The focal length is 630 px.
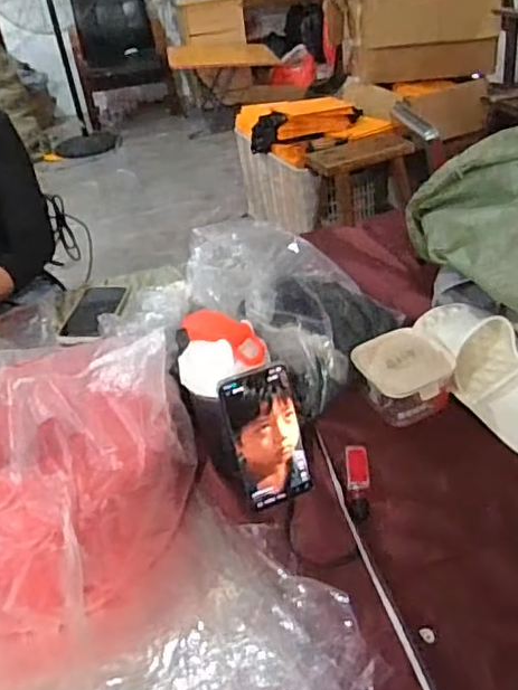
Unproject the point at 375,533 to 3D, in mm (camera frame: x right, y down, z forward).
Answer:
(124, 196, 673)

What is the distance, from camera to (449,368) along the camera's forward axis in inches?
31.09

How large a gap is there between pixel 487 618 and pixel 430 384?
0.913 feet

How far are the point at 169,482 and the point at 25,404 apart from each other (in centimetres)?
16.7

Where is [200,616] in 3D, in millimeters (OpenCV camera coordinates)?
(-50, 242, 595)

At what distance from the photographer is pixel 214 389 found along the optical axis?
0.67 meters

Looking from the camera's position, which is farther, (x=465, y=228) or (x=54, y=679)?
(x=465, y=228)

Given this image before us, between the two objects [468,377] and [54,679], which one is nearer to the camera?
[54,679]

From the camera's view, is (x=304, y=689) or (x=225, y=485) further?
(x=225, y=485)

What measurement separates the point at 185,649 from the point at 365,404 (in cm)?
37.3

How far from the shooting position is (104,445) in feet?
2.01

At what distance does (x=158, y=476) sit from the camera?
0.64 metres

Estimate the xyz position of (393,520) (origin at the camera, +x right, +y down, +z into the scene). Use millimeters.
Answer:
(148, 188, 693)

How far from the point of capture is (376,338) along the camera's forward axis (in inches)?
33.45

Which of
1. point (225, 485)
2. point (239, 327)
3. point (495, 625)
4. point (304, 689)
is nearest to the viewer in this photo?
point (304, 689)

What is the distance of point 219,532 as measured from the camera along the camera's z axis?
70.3 centimetres

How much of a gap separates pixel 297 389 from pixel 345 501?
6.32 inches

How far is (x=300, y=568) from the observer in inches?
25.85

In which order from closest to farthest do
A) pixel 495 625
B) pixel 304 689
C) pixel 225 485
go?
1. pixel 304 689
2. pixel 495 625
3. pixel 225 485

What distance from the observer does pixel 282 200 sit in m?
2.84

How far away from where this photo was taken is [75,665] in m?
0.58

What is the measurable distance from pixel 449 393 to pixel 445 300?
0.21 metres

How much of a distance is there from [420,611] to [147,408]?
0.32 metres
